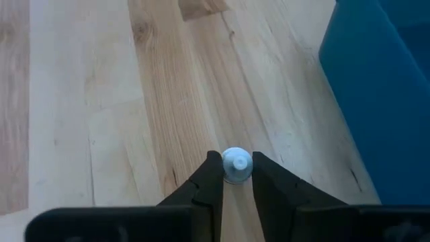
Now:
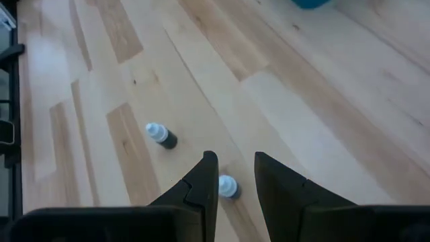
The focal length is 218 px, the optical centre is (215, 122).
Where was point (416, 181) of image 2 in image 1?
out of view
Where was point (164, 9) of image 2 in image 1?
[108, 95]
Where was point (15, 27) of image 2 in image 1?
out of view
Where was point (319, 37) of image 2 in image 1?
out of view
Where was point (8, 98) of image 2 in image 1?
out of view
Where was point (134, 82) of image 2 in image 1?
out of view
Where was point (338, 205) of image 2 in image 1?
on the gripper
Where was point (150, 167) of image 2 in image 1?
out of view
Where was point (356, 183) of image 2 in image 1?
out of view
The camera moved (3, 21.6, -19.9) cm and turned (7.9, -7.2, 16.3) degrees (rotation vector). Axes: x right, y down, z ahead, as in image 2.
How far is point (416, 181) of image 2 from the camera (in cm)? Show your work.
In image 1: out of view, so can't triangulate
Depth by eye ≈ 17.9 cm
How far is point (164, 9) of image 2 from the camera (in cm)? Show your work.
In image 1: (108, 95)
Lens distortion: small
Without the rotation = (108, 95) rotated by (-7.9, 7.2, -16.3) degrees = (141, 151)
Parallax in y = 151 − 9 = 142 px
Pixels from centre = 151 − 122 = 29 px
Depth = (focal length × move down − pixels from centre × move ahead) / parallax = (218 × 21.6 − 29 × (-19.9)) / 142 = (4708.8 − (-577.1)) / 142 = 5285.9 / 142 = 37.2 cm
